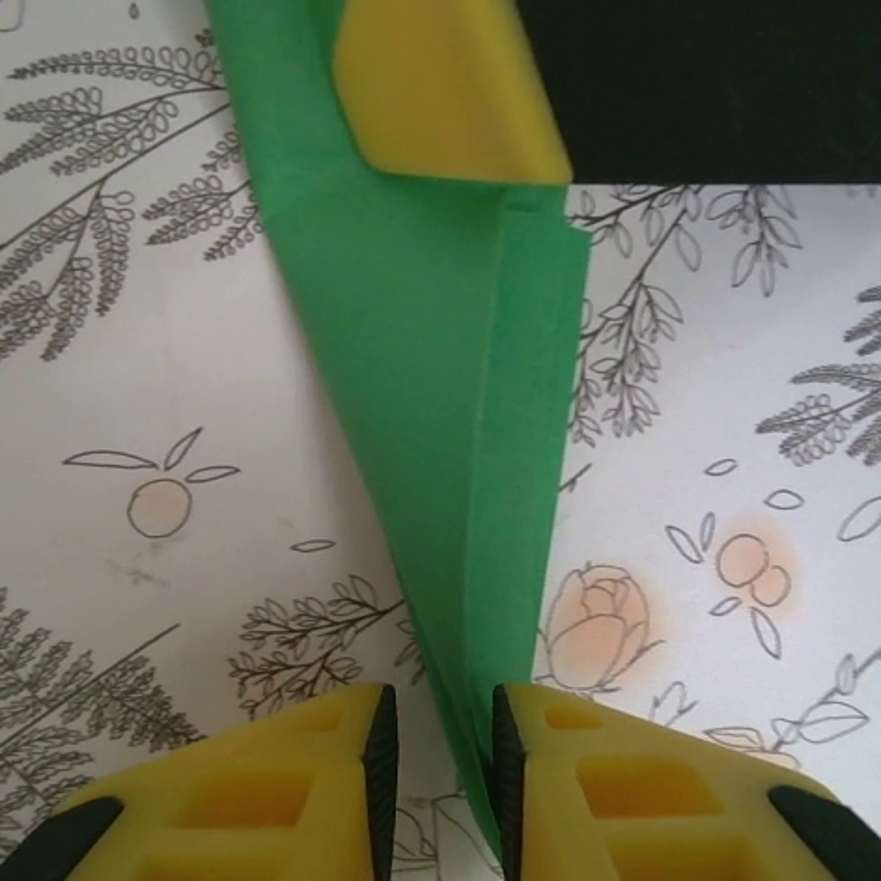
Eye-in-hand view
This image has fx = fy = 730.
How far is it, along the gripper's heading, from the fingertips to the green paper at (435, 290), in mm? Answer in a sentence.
Looking down the gripper's axis, the fingertips are behind the green paper at (435, 290) by 31mm.
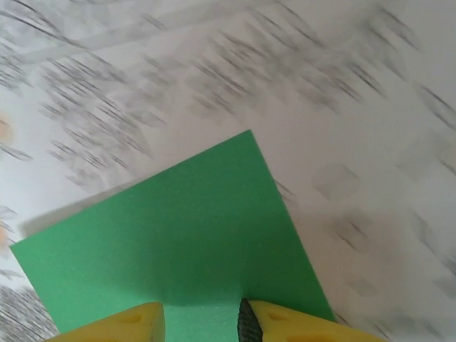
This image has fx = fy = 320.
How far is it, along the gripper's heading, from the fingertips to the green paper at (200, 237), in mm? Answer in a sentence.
Looking down the gripper's axis, the fingertips are behind the green paper at (200, 237) by 7mm.
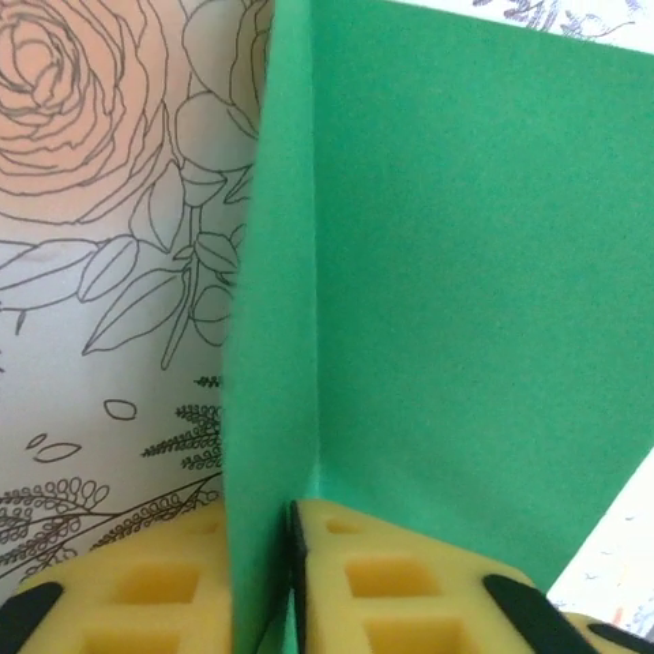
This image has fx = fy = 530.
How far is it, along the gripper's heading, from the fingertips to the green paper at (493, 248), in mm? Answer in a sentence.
Looking down the gripper's axis, the fingertips are behind the green paper at (493, 248) by 15mm.
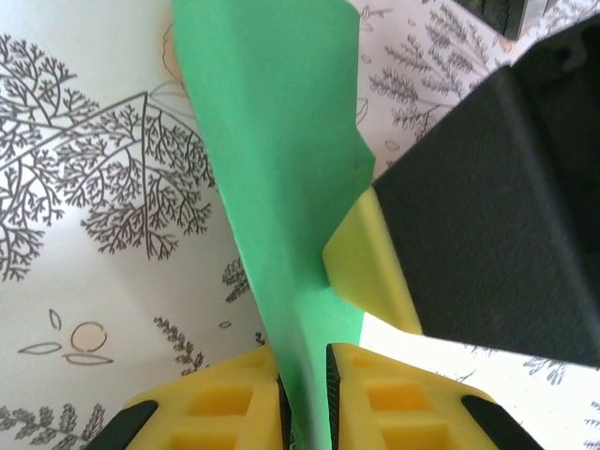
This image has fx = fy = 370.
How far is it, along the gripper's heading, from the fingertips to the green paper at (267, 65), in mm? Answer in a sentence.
Looking down the gripper's axis, the fingertips are behind the green paper at (267, 65) by 63mm.
